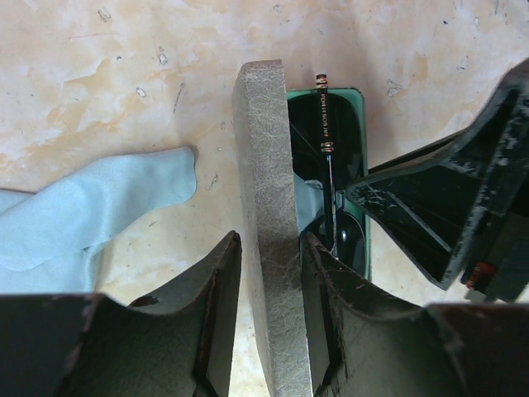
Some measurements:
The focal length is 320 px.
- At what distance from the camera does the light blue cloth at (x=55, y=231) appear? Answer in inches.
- ~7.2 in
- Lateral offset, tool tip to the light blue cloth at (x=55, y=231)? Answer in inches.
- 4.9 in left
